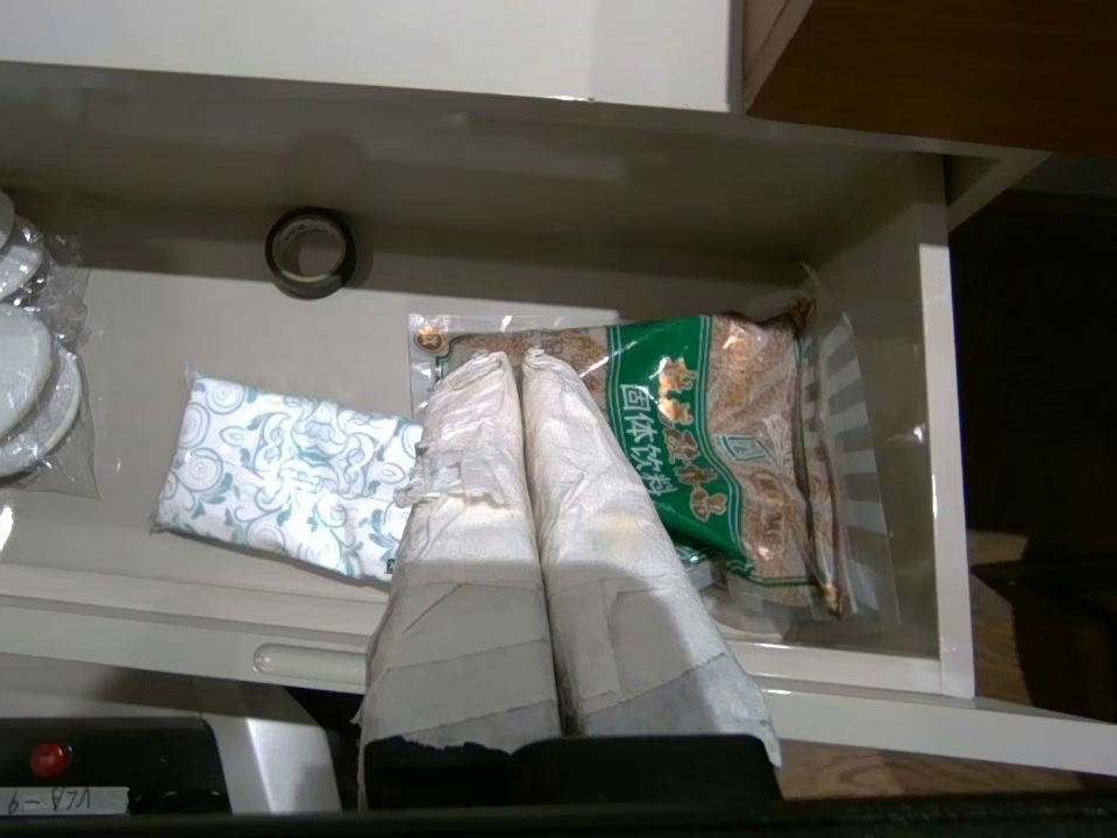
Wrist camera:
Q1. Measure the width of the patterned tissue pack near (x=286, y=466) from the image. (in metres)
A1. approx. 0.099 metres

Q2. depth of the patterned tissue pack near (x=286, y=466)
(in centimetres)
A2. approx. 47.1 centimetres

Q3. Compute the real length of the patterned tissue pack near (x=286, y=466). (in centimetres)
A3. approx. 14.8 centimetres

